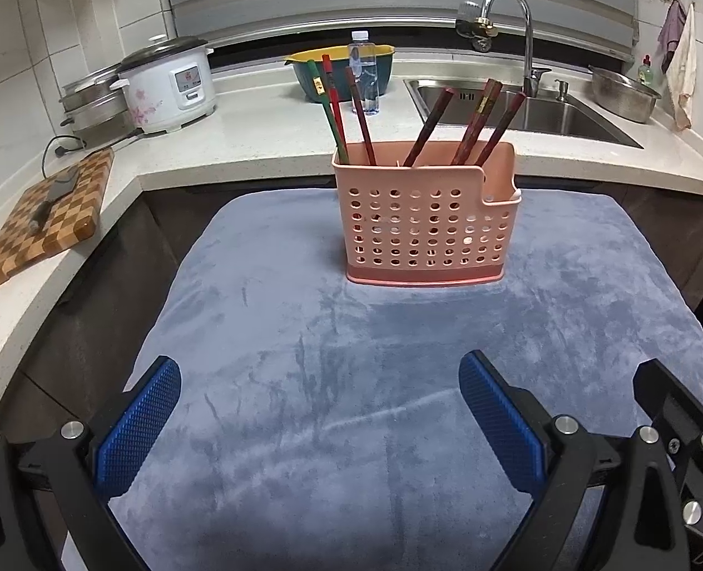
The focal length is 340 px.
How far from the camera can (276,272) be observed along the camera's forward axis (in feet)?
1.328

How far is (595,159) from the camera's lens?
0.488 m

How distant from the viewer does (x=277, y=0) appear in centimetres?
75.4

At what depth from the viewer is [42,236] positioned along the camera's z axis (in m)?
0.376

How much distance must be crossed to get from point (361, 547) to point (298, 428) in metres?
0.114

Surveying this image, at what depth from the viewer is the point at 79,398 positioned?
1.347 feet

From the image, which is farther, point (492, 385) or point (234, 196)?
point (234, 196)

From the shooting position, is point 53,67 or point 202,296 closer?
point 202,296

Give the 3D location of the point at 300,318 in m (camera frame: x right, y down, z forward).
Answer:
(-0.052, 0.035, 0.351)

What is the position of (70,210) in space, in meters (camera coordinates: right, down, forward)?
(-0.470, -0.117, 0.422)

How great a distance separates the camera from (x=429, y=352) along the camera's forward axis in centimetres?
31.0

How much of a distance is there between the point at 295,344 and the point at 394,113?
534 millimetres

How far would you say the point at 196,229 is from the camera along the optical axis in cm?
65.1

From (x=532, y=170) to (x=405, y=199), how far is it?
1.182 ft

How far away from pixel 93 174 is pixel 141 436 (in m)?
0.691

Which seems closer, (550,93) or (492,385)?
(492,385)

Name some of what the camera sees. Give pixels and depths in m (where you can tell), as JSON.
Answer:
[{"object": "water bottle", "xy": [364, 72]}, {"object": "grey-blue cloth", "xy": [371, 394], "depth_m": 0.286}, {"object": "rice cooker", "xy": [168, 85], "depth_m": 0.609}, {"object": "pink perforated utensil basket", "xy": [424, 222], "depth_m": 0.317}, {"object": "checkered cutting board", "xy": [53, 223], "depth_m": 0.399}]

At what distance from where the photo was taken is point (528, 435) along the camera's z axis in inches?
2.79
